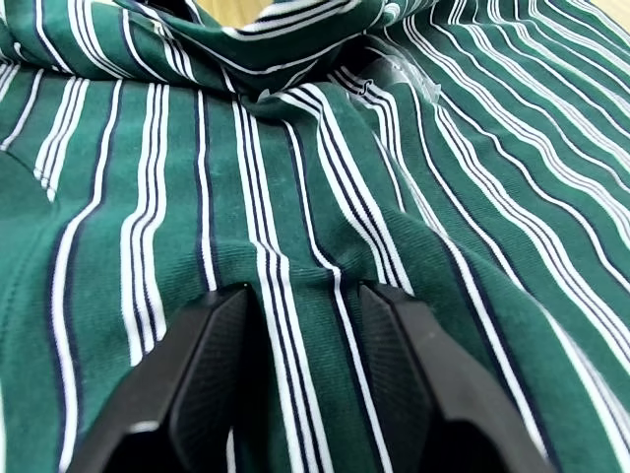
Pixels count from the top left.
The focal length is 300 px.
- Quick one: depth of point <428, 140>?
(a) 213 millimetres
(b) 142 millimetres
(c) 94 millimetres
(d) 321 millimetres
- b
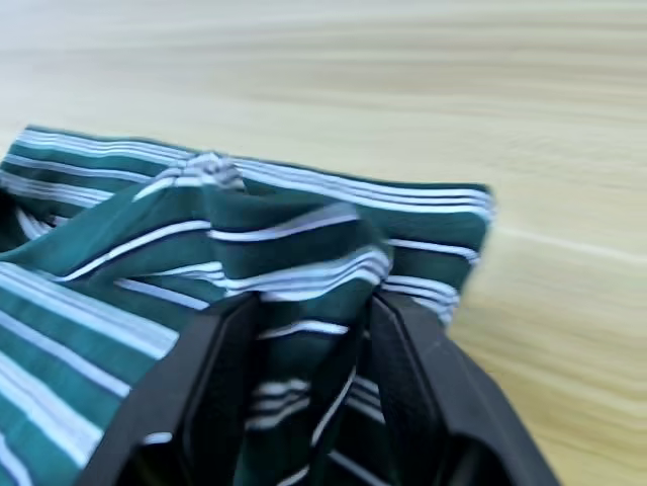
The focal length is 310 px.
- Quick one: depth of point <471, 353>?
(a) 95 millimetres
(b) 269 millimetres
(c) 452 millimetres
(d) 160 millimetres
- a
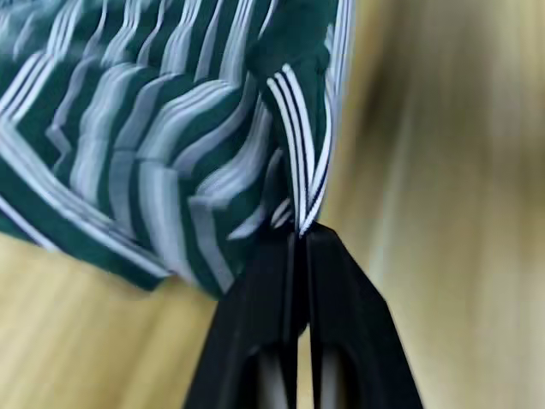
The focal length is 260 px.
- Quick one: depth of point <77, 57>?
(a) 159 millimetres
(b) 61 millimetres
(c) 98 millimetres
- a
